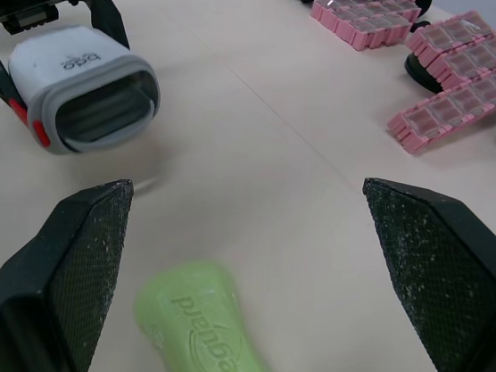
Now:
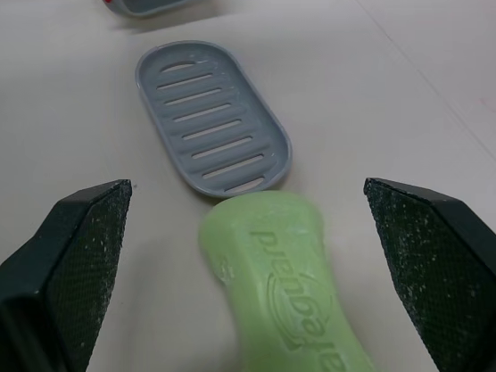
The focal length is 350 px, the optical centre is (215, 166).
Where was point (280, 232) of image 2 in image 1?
[195, 295]
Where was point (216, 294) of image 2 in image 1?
[155, 359]
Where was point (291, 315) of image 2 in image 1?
[210, 360]
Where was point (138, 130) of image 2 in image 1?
hidden
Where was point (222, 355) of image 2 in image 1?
out of view
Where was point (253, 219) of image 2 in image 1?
[173, 290]
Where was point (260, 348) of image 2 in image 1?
out of view
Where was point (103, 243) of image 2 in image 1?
on the gripper
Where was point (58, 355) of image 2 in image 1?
on the gripper
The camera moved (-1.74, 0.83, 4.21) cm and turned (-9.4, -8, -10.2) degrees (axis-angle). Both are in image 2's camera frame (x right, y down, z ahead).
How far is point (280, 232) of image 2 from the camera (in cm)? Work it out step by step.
Match in image 1: (195, 295)
Lens distortion: small
Without the rotation = (195, 295) rotated by (9.4, 8, 10.2) degrees = (227, 232)
Disparity in x = 227 − 280 = -53 px
Pixels from centre = 227 − 215 = 12 px
Depth = (focal length × move right − pixels from centre × move ahead) / disparity = (350 × (-1.74) − 12 × 4.21) / (-53) = (-609 − 50.52) / (-53) = -659.52 / (-53) = 12.4 cm
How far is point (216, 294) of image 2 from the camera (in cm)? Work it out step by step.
Match in image 1: (155, 359)
Lens distortion: small
Without the rotation = (155, 359) rotated by (9.4, 8, 10.2) degrees = (181, 279)
Disparity in x = 181 − 216 = -35 px
Pixels from centre = 181 − 215 = -34 px
Depth = (focal length × move right − pixels from centre × move ahead) / disparity = (350 × (-1.74) − (-34) × 4.21) / (-35) = (-609 − (-143.14)) / (-35) = -465.86 / (-35) = 13.3 cm
